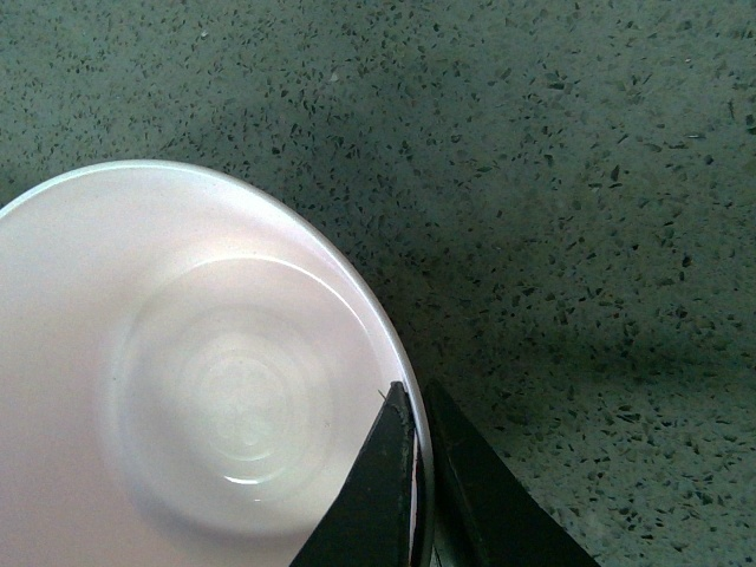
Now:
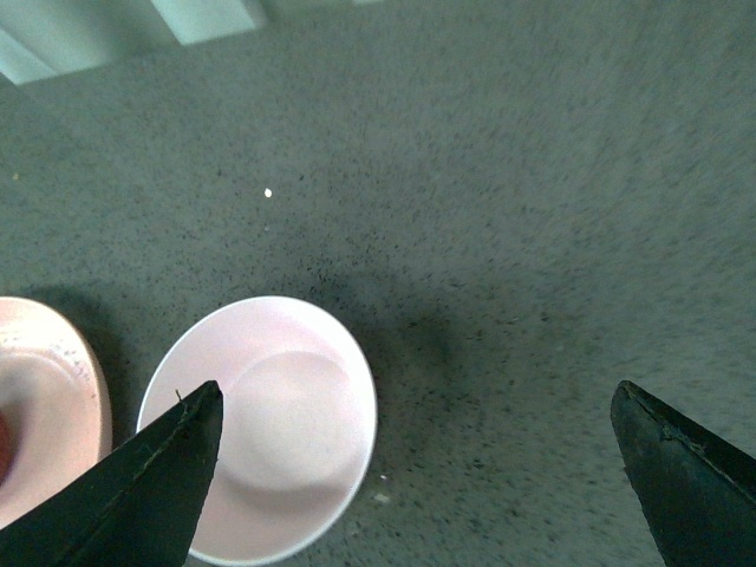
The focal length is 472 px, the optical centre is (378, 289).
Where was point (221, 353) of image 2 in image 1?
[132, 269]
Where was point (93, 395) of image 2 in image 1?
out of view
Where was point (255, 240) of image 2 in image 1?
[175, 52]
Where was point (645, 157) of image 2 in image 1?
out of view
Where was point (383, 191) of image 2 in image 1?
out of view
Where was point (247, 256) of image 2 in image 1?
[167, 85]
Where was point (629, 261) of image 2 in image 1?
out of view
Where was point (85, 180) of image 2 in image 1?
out of view
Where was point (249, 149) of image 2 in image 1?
out of view
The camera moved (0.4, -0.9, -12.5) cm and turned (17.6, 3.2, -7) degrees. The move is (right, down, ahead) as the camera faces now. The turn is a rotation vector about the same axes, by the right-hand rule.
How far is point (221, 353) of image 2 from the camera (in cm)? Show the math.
In image 1: (132, 269)
Lens distortion: small
With the camera's turn undone = (132, 269) rotated by (-17.6, -3.2, 7) degrees = (86, 384)
Disparity in x = 86 - 221 = -135 px
Pixels from centre = 86 - 378 = -292 px
Depth = (focal length * move right - pixels from centre * move ahead) / disparity = (472 * 0.4 - (-292) * (-12.5)) / (-135) = (188.8 - 3650) / (-135) = -3461.2 / (-135) = 25.6 cm
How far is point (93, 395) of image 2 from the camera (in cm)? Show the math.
In image 1: out of view, so can't triangulate
Estimated depth ~ 27.3 cm
